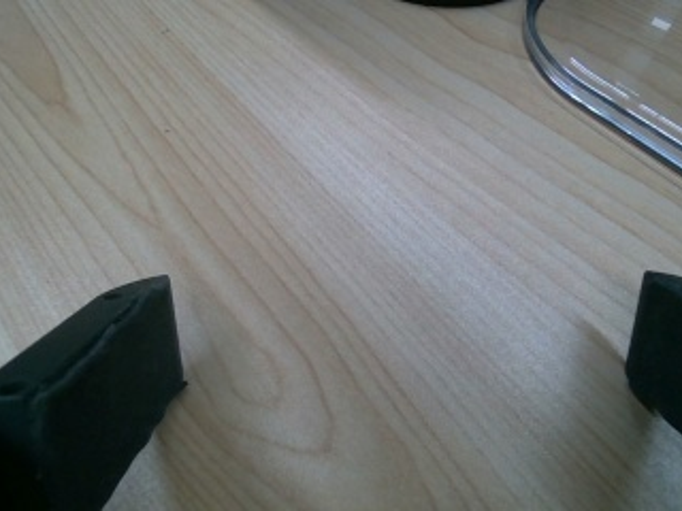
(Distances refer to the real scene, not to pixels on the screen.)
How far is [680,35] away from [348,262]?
0.419 feet

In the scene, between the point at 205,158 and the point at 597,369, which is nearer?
the point at 597,369

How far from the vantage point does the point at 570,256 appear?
0.105 meters

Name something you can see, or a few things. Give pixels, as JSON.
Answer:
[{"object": "clear plastic lid", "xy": [678, 96]}]

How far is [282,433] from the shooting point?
0.090 metres

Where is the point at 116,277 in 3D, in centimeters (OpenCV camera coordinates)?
(-5.1, 0.5, 10.6)

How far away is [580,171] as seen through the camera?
11.6cm

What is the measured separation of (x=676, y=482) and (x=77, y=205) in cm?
14.2

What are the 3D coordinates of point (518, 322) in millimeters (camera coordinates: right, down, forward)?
(38, 14, 98)

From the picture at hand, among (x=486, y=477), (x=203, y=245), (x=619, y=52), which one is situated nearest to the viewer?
(x=486, y=477)

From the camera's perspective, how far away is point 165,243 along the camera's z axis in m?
0.110

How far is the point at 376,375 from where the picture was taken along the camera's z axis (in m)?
0.094

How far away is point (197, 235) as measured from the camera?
11.1 cm

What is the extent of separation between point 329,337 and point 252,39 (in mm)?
97

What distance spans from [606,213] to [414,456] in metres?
0.074

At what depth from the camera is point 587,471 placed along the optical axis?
8.4cm

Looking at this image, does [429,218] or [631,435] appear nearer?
[631,435]

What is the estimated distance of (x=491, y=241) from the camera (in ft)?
0.352
